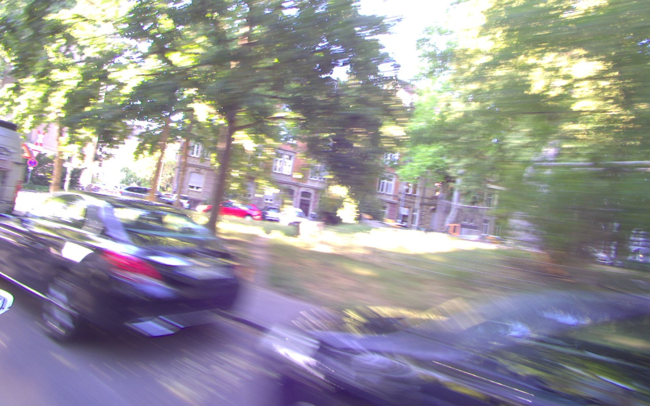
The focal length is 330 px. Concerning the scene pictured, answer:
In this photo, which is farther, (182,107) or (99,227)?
(182,107)

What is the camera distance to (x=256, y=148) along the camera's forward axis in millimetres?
13072

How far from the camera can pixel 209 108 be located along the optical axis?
5.86 meters

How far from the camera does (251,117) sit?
227 inches

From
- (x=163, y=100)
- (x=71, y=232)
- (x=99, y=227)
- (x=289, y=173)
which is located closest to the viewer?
(x=99, y=227)

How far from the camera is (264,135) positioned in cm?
585

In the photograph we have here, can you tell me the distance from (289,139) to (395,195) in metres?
18.1

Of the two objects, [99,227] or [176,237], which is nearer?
[99,227]

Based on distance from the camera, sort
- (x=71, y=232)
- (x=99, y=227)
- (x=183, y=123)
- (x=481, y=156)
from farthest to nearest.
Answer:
(x=183, y=123)
(x=481, y=156)
(x=71, y=232)
(x=99, y=227)

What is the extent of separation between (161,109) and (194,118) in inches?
590

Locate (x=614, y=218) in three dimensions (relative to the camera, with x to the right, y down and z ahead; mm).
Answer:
(6111, 134, 7086)

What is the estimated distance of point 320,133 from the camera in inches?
283

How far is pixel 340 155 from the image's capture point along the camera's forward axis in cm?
695

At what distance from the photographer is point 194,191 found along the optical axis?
1457 inches

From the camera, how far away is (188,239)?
12.1 feet

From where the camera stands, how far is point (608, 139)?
408 cm

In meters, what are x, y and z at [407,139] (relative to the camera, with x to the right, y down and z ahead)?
(1.47, -1.27, 6.07)

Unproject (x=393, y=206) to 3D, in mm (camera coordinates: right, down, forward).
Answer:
(8970, -681, 44380)

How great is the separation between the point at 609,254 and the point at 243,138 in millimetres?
10477

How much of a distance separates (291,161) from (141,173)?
169 ft

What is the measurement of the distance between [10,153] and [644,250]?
1418 centimetres

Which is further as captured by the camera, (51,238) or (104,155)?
(104,155)

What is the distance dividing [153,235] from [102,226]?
19.2 inches
